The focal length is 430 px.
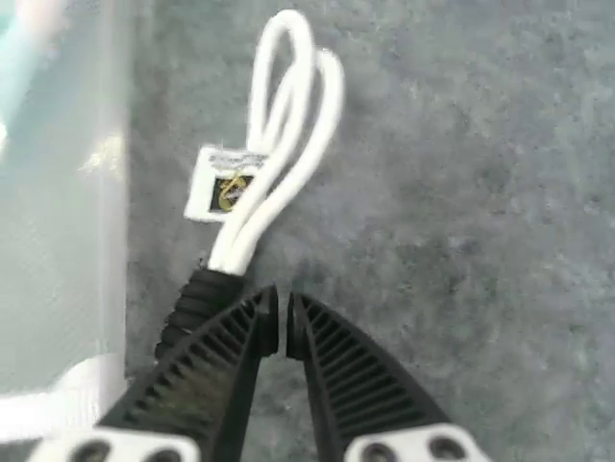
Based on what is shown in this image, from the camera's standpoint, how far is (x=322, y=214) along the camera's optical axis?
16.2cm

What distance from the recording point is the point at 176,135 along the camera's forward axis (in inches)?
6.37

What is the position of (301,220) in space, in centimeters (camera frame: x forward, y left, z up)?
(16.0, 0.6, 0.4)

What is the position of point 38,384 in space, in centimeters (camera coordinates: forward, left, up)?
(13.7, 8.8, -4.8)

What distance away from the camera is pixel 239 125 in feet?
0.54

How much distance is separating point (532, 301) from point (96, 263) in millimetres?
157

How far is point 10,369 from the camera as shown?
137 millimetres

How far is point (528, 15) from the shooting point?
0.19 meters

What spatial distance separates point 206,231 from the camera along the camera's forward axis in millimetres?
155

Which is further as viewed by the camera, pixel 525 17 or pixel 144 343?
pixel 525 17

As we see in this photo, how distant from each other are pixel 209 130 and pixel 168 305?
0.07m

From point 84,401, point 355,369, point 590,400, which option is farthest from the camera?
point 590,400

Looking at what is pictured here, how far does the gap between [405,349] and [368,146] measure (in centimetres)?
7.8

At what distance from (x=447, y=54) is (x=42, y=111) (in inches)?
6.29

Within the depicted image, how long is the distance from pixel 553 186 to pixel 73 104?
187 mm

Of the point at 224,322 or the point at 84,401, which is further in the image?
the point at 84,401

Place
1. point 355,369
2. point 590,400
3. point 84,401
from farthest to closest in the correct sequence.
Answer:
point 590,400, point 84,401, point 355,369

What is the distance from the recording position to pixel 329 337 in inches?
4.24

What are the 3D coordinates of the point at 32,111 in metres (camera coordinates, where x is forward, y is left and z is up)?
(0.157, 0.103, 0.043)

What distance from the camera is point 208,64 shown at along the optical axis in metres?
0.17

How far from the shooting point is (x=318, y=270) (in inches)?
6.15

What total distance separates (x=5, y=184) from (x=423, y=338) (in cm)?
15.6

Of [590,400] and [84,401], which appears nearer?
[84,401]
